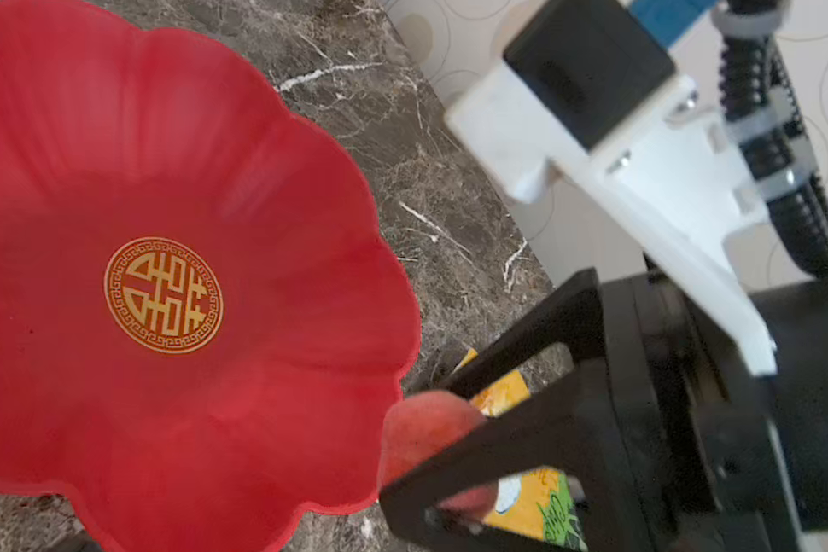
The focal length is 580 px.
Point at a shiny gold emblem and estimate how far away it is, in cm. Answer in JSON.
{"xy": [160, 281], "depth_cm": 28.6}
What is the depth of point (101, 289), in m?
0.26
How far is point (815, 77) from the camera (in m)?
0.51
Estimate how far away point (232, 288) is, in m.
0.31
